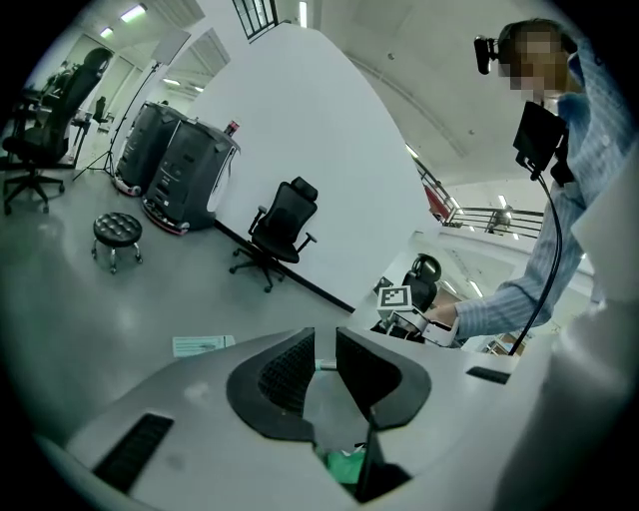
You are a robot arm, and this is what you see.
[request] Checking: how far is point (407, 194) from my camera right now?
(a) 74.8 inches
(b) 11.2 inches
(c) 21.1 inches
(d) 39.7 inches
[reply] a
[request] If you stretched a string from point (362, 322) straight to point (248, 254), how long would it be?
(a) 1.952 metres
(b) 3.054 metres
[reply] a
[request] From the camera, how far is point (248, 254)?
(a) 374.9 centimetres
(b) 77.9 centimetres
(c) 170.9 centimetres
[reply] c
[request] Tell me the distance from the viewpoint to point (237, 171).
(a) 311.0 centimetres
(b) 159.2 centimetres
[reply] b
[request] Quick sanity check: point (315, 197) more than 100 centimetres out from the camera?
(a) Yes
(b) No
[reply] a
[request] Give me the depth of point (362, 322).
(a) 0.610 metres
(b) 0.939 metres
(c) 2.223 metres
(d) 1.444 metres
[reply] c
